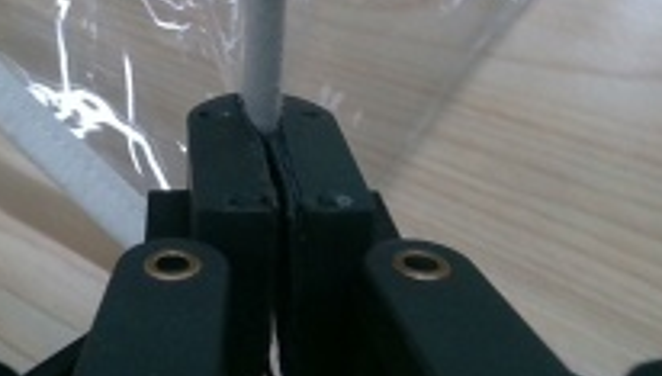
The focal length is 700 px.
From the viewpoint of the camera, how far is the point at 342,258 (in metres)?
0.08

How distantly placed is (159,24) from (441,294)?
5.63 inches

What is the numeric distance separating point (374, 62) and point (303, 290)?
120 mm

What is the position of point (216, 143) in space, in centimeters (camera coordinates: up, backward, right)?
(0.6, -9.1, -1.5)

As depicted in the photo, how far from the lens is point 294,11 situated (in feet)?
0.65

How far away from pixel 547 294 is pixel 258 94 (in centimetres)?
9.3

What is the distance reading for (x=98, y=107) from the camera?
177mm

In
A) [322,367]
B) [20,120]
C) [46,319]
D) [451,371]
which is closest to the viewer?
[451,371]

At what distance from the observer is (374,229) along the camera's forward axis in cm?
8.4

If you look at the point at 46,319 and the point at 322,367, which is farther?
the point at 46,319

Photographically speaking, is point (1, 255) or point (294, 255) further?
point (1, 255)

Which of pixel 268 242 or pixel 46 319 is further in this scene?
pixel 46 319

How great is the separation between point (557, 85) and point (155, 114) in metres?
0.10

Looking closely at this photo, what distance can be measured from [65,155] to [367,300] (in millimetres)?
118

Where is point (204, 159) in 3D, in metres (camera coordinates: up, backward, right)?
(0.004, -0.087, -0.016)

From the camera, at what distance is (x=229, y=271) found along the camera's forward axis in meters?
0.07

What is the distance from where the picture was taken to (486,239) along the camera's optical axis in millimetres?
167

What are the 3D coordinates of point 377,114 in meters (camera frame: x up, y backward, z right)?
(0.019, -0.182, 0.011)

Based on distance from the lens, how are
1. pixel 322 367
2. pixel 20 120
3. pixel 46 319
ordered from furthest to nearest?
pixel 20 120
pixel 46 319
pixel 322 367

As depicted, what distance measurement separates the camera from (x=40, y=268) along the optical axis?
0.15 meters

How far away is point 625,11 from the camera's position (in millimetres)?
205

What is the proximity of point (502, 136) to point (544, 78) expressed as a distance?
23mm

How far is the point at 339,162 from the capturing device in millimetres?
88
